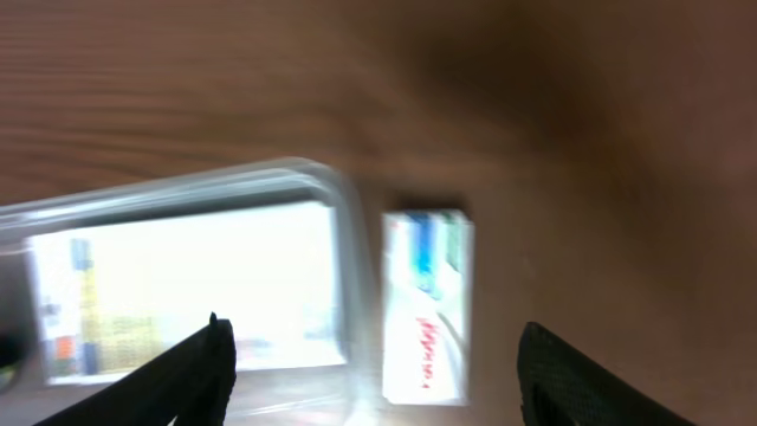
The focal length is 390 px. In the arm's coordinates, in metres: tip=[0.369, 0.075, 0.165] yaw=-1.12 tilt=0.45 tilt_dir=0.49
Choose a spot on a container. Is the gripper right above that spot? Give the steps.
Container: pixel (232, 241)
Where the gripper would land: (379, 267)
Gap right in the picture ≈ -0.100 m
Gap up in the picture ≈ 0.017 m
Picture right, in the arm's axes = (cos(yaw), sin(yaw)) = (cos(-1.12), sin(-1.12)) = (0.436, -0.900)
Picture up, in the arm's axes = (-sin(yaw), cos(yaw)) = (0.900, 0.436)
Move = gap right * picture right + gap up * picture up = -0.100 * (0.436, -0.900) + 0.017 * (0.900, 0.436) = (-0.028, 0.097) m
Target = tip + move = (0.369, 0.075) + (-0.028, 0.097) = (0.341, 0.172) m
Distance to move = sqrt((-0.028)^2 + 0.097^2) = 0.101 m
Lined up (within 0.02 m)? 0.101 >= 0.02, so no
